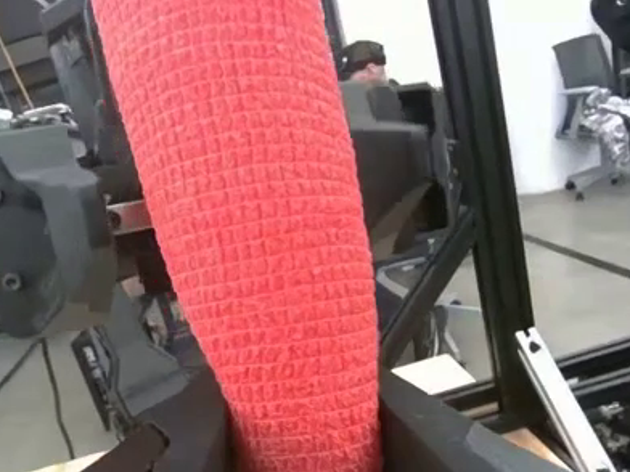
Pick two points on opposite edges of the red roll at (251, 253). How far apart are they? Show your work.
Physical span ~ 3.2 cm
Opposite edges: (170, 272), (364, 227)
Apparent span = sqrt((364 - 170)**2 + (272 - 227)**2) = 199 px
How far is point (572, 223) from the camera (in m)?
3.534
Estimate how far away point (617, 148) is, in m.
3.575
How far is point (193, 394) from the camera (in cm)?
8.6
